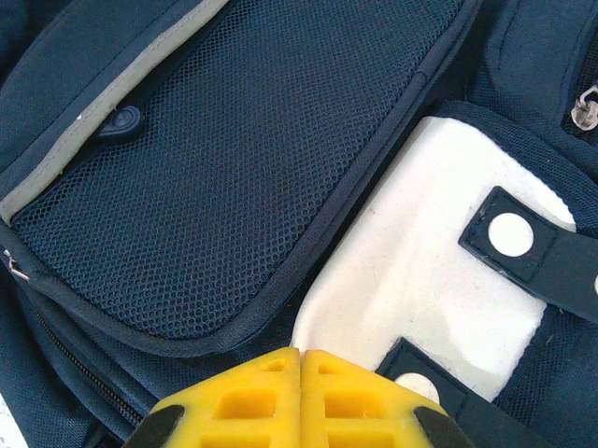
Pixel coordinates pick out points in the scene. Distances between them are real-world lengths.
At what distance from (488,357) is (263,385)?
8.1 centimetres

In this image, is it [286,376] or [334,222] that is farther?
[334,222]

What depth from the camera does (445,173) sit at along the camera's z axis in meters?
0.12

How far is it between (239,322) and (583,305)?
102 millimetres

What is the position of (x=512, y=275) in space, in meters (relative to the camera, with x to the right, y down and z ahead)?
(0.068, 0.015, 0.115)

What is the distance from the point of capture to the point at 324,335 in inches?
4.18

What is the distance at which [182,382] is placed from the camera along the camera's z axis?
0.11 metres

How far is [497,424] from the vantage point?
0.333 feet

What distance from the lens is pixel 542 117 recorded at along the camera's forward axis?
13.5 centimetres

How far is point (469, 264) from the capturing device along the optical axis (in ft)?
0.39

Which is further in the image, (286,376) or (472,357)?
(472,357)

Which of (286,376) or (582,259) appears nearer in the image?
(286,376)

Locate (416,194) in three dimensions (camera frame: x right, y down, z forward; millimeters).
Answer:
(39, -11, 121)

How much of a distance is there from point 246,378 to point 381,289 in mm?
55

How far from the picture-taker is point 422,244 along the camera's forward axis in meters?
0.12

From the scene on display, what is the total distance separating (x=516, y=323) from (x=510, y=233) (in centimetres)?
2.9

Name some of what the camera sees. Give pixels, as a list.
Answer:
- mesh pocket (234, 140)

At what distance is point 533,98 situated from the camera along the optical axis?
13.7 centimetres
